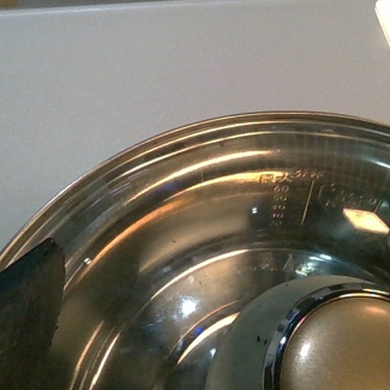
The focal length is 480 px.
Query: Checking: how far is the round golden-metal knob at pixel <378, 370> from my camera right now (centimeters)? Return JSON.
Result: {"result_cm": 9.2}
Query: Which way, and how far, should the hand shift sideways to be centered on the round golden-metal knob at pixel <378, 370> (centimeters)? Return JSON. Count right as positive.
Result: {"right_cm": 2.3}
